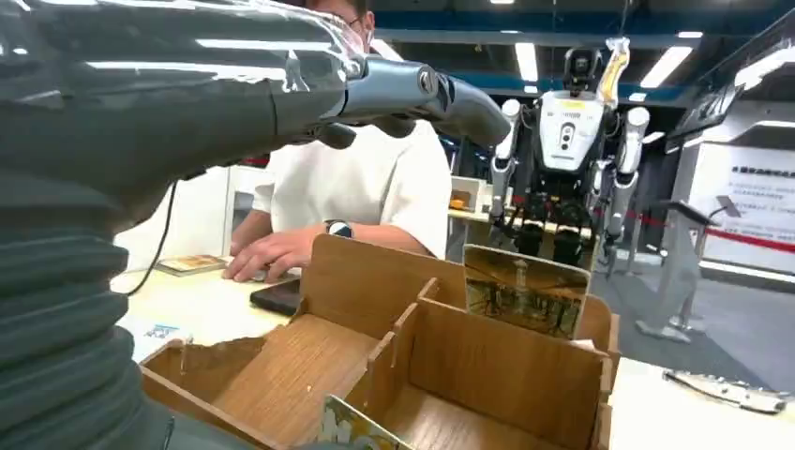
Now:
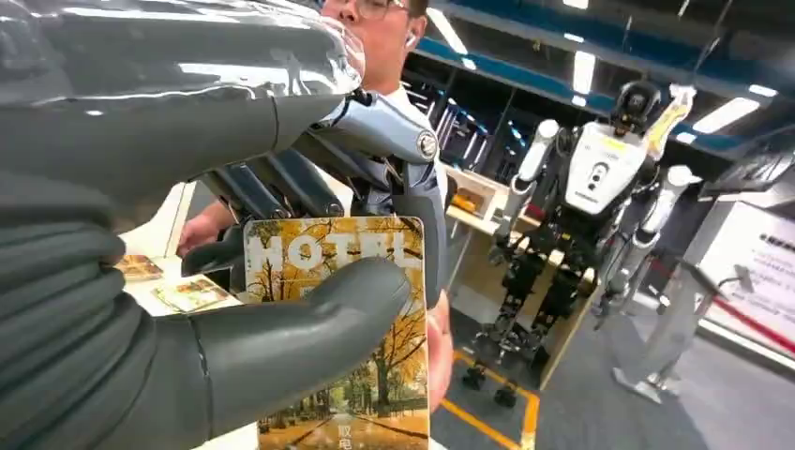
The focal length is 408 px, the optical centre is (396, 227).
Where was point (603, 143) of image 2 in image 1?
[563, 106]
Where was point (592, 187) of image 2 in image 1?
[564, 147]
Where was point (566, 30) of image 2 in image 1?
[501, 27]
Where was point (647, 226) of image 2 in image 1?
[624, 168]
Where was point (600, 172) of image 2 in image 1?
[568, 131]
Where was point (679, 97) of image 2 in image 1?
[616, 48]
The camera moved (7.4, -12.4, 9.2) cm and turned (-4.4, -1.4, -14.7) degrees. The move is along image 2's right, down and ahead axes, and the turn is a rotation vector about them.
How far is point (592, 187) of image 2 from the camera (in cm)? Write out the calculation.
Same point in image 1: (564, 147)
Lens distortion: small
With the camera's turn undone = (564, 147) rotated by (4.4, 1.4, 14.7) degrees = (597, 161)
Parallax in y = 161 - 187 = -26 px
Pixels from centre = 161 - 227 = -66 px
Depth = (focal length · move down - pixels from centre · move ahead) / parallax = (408 · (-12.4) - (-66) · 9.2) / (-26) = (-5059.2 - (-607.2)) / (-26) = -4452 / (-26) = 171.2 cm
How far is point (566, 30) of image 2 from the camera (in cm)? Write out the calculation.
Same point in image 1: (501, 27)
Lens distortion: small
With the camera's turn undone = (501, 27) rotated by (4.4, 1.4, 14.7) degrees = (570, 22)
Parallax in y = 22 - 30 = -8 px, too small to triangulate
Estimated depth ≈ 386.5 cm
